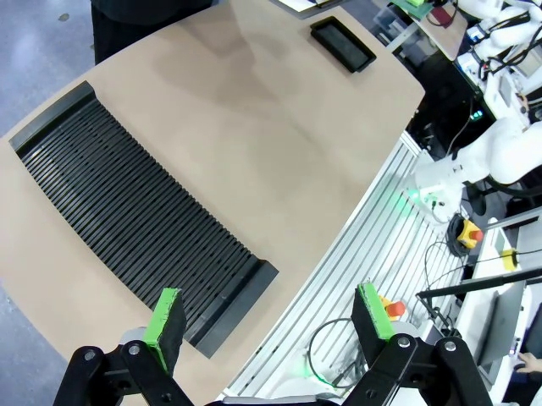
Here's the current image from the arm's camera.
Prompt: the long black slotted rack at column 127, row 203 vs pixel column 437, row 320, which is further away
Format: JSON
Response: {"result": "pixel column 437, row 320"}

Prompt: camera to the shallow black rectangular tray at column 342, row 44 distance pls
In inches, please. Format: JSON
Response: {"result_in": 31.5}

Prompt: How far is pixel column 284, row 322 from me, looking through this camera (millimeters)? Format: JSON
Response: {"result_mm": 677}

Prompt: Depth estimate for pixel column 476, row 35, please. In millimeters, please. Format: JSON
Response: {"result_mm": 1851}

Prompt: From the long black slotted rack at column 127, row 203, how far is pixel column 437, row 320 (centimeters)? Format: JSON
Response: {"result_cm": 92.9}

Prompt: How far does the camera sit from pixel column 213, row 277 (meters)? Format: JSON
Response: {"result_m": 0.470}

